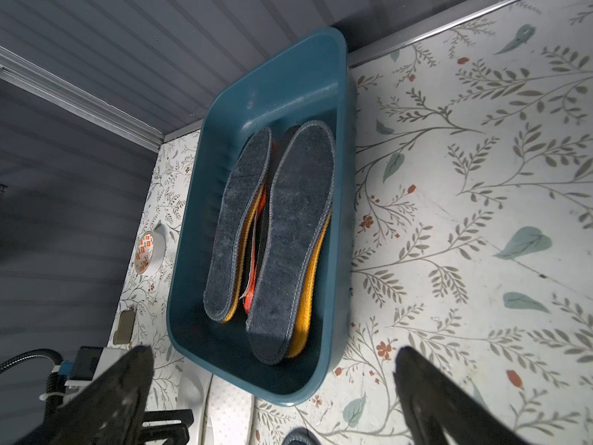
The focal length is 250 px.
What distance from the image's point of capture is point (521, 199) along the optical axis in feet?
0.669

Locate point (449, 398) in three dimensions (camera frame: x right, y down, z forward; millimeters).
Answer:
(41, 44, 72)

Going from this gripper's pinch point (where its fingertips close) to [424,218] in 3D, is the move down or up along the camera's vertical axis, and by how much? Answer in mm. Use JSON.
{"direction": "up", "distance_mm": 53}

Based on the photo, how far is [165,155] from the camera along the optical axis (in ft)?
2.036

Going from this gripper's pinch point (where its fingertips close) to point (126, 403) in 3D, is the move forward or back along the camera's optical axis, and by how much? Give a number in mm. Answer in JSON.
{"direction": "back", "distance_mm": 19}

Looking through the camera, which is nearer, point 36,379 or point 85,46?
point 85,46

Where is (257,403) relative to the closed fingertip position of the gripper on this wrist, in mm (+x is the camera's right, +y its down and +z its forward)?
(-40, 153, 202)

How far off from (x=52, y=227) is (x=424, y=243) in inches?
29.94

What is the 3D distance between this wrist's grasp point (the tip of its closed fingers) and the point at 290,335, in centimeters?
17.2

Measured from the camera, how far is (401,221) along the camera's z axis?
250 mm

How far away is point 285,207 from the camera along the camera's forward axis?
11.43 inches

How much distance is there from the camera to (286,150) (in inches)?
12.31

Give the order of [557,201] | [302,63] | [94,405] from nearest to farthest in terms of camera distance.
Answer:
1. [94,405]
2. [557,201]
3. [302,63]

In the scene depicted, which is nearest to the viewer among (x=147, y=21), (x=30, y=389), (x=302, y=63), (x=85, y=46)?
(x=302, y=63)

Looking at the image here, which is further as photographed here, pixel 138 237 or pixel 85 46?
pixel 138 237

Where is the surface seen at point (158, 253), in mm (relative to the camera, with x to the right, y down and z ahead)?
(-292, 60, 503)

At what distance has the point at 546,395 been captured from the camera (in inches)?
6.89

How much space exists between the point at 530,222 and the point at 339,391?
20.6cm

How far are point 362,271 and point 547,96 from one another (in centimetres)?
19.3

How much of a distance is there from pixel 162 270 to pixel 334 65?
0.466m

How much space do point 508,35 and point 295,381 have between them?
1.114 ft

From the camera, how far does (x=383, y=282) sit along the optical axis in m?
0.246

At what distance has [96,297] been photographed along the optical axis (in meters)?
0.616

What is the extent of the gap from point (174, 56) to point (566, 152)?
508 mm

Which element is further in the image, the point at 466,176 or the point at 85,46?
the point at 85,46

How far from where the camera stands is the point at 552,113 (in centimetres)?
20.5

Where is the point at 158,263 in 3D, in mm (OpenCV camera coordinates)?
(-293, 80, 504)
